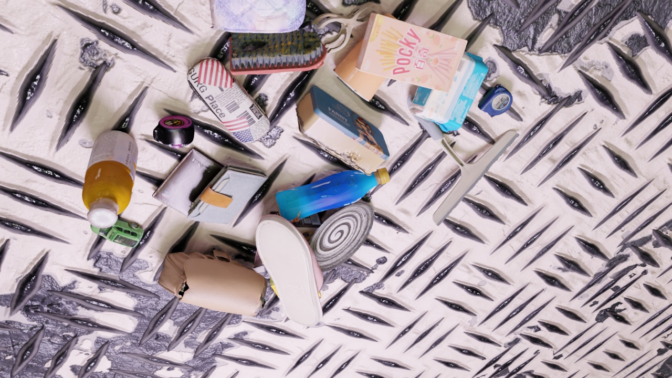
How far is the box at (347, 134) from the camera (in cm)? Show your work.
Edges: (299, 101), (385, 161)
Actual span ≈ 17.9 cm
Apparent span = √((385 - 299)² + (161 - 101)²) = 105 px
Focal length ≈ 480 px
Depth = focal length × actual span / apparent span = 480 × 17.9 / 105 = 81.8 cm
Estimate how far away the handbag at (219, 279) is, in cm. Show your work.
Edges: (163, 267), (265, 292)
Actual span ≈ 20.5 cm
Apparent span = √((265 - 163)² + (292 - 267)²) = 105 px
Depth = focal length × actual span / apparent span = 480 × 20.5 / 105 = 93.7 cm
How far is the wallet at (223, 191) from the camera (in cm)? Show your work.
Edges: (188, 217), (267, 177)
Actual span ≈ 16.0 cm
Apparent span = √((267 - 188)² + (217 - 177)²) = 89 px
Depth = focal length × actual span / apparent span = 480 × 16.0 / 89 = 86.3 cm
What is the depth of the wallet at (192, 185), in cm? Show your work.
Edges: (206, 155), (168, 206)
Actual span ≈ 11.4 cm
Apparent span = √((206 - 168)² + (206 - 155)²) = 64 px
Depth = focal length × actual span / apparent span = 480 × 11.4 / 64 = 85.5 cm
